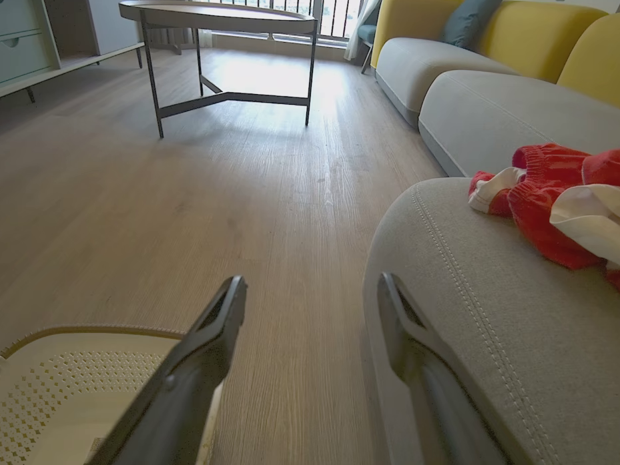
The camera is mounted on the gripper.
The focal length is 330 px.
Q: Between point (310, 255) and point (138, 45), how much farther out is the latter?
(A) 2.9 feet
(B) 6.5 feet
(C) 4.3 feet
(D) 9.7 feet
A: C
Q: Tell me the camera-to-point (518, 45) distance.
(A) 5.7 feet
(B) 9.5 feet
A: A
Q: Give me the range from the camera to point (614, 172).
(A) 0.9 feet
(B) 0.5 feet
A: A
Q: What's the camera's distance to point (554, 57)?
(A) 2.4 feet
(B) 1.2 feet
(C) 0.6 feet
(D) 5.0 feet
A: D
